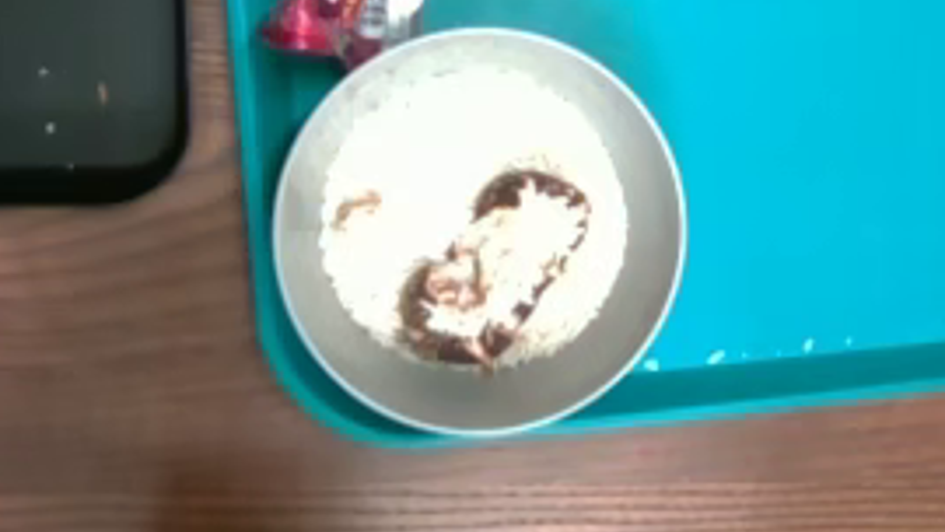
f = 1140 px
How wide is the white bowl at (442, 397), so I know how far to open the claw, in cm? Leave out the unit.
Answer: 12.3
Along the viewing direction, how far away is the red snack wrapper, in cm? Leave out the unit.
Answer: 32.9
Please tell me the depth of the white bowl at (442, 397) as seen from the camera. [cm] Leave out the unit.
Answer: 34.6
